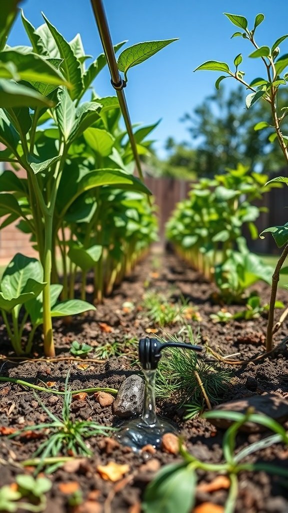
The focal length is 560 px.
Seen from the camera, the gray rock at column 129, row 397 lies at a depth of 73.6 cm.
The range from the camera to the water stream is 68.4 cm.
The distance from the camera to the orange wood chip at column 215, row 484 is 52.2 cm.
Between the clump of grass at column 64, row 432 and the water stream at column 145, row 422, the distance is 10.3 cm.
The depth of the broad green leaf at column 91, row 183 is 97.9 cm.
